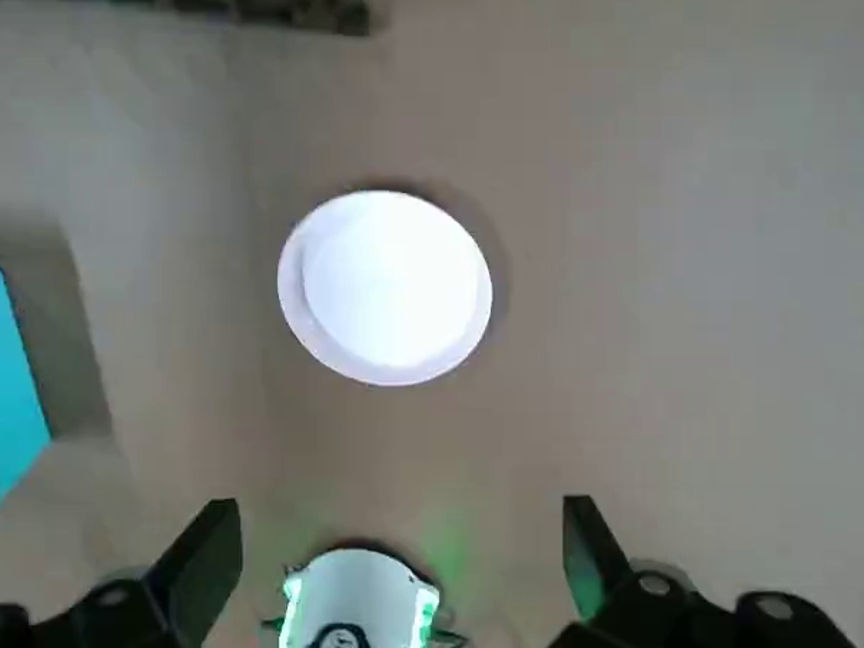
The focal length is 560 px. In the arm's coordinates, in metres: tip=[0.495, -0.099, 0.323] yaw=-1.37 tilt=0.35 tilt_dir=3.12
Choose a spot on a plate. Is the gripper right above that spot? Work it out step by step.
Plate: pixel (385, 288)
Where the gripper would land: (458, 195)
Error right in the image ~ -0.065 m
Error up in the image ~ -0.083 m
Image right, in the arm's axes = (cos(yaw), sin(yaw)) = (cos(-1.37), sin(-1.37)) = (0.199, -0.980)
Image up, in the arm's axes = (-sin(yaw), cos(yaw)) = (0.980, 0.199)
Move = error right * image right + error up * image up = -0.065 * (0.199, -0.980) + (-0.083) * (0.980, 0.199) = (-0.094, 0.047) m
Target = tip + move = (0.495, -0.099) + (-0.094, 0.047) = (0.401, -0.052) m
Length of the move = sqrt((-0.094)**2 + 0.047**2) = 0.105 m
Lined up (within 0.02 m)? 0.105 >= 0.02, so no
